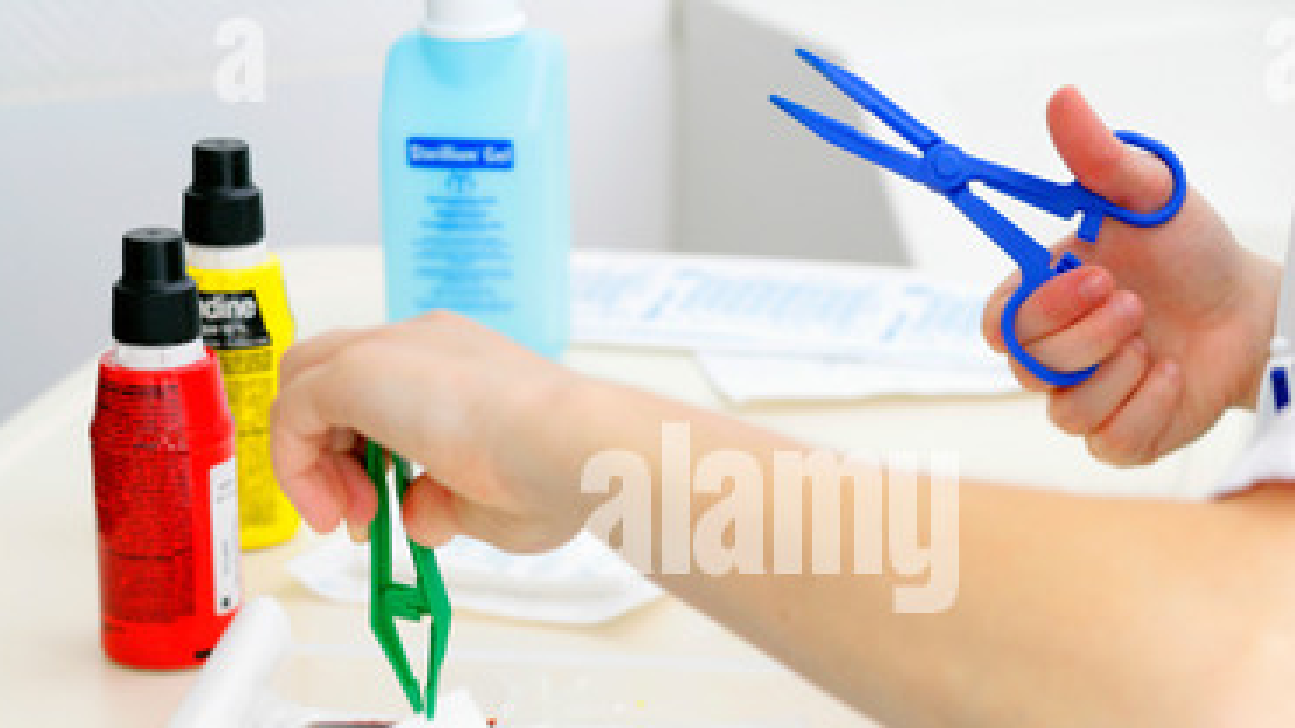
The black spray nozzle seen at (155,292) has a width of 24 millimetres.
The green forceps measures 19 millimetres across.
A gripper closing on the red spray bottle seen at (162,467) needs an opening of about 42 millimetres.
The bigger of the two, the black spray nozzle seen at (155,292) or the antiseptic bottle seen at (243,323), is the antiseptic bottle.
